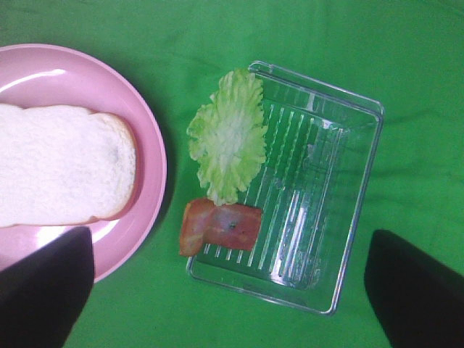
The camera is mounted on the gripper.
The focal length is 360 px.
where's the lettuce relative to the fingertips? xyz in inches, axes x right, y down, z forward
-0.2, -2.2, 6.8
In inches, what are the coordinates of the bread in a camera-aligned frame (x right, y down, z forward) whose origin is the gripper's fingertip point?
-5.3, -1.4, 7.2
